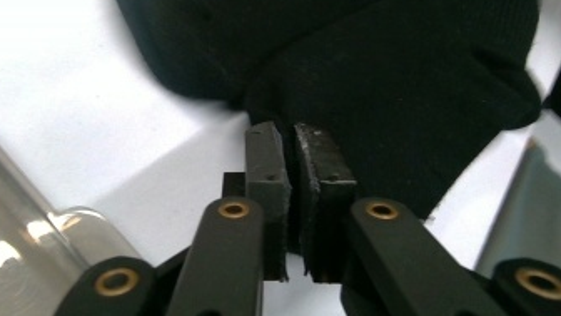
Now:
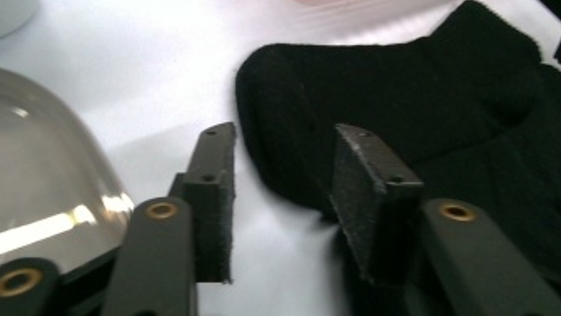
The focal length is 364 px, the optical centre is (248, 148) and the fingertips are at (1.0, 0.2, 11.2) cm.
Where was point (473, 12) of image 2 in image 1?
out of view
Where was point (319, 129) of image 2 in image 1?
[215, 18]
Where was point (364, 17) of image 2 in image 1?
out of view
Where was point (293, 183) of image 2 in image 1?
[190, 75]
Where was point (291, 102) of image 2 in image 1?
out of view
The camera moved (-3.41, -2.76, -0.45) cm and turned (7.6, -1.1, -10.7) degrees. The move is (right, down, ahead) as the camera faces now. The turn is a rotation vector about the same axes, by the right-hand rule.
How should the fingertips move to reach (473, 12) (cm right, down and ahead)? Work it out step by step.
Same point in image 1: out of view, so can't triangulate
Estimated depth ~ 26.2 cm
Right of the camera ~ 16.4 cm
Down from the camera ~ -9.9 cm
Offset = (right, down, depth) - fingertips = (16.4, -9.9, 26.2) - (1.0, 0.2, 11.2) = (15.4, -10.1, 15.0) cm
Between the fingers? no
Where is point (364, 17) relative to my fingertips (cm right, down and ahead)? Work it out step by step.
Same point in image 1: out of view, so can't triangulate
Estimated depth ~ 21.6 cm
Right of the camera = (x - centre x) * depth / focal length = (364 - 248) * 21.6 / 364 = 6.9 cm
Down from the camera = (y - centre y) * depth / focal length = (17 - 148) * 21.6 / 364 = -7.8 cm
Offset = (right, down, depth) - fingertips = (6.9, -7.8, 21.6) - (1.0, 0.2, 11.2) = (5.9, -8.0, 10.4) cm
Between the fingers? no
